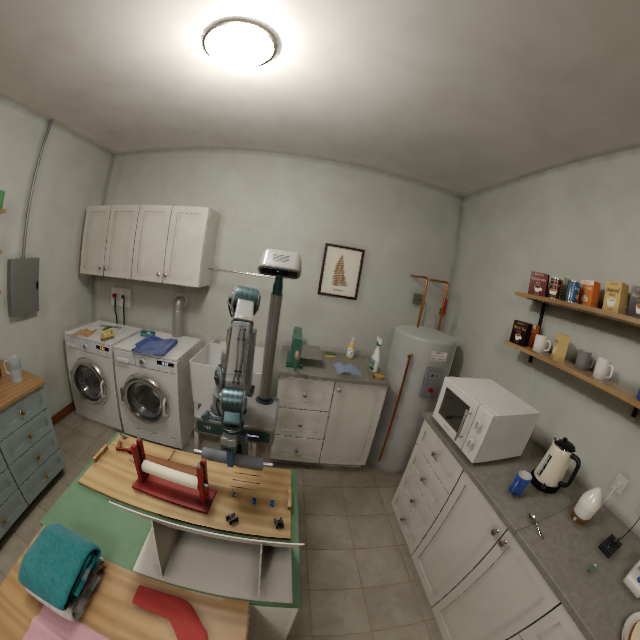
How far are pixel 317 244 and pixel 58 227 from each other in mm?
2339

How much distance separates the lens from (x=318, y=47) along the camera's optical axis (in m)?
0.763

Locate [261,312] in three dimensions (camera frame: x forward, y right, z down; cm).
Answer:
(238.1, -51.2, -6.6)

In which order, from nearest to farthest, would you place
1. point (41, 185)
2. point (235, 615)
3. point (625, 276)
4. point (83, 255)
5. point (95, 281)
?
point (235, 615), point (625, 276), point (41, 185), point (83, 255), point (95, 281)

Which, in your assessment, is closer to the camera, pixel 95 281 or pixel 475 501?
pixel 475 501

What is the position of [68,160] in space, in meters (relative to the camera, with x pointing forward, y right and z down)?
(1.347, -2.117, -1.343)

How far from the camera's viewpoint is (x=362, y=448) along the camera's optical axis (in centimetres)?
206.7

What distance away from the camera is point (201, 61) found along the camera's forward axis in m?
0.833

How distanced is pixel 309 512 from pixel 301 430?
2.086ft

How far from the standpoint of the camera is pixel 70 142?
1.279 m

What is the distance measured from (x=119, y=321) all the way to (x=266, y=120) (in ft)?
7.496

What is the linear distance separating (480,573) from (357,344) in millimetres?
2052

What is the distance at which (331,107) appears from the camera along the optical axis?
50.40 inches

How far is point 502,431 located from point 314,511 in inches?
54.13

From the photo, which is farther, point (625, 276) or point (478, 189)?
point (478, 189)

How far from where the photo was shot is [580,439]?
855 mm

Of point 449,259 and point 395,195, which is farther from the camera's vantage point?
point 449,259

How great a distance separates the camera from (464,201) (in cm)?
227.8

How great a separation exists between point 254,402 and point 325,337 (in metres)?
1.290

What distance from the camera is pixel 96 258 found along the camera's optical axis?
1848 mm

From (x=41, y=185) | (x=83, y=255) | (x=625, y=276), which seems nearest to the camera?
(x=625, y=276)

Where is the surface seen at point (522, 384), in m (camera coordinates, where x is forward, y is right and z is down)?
(1.394, 1.286, 0.410)

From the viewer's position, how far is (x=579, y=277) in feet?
3.354
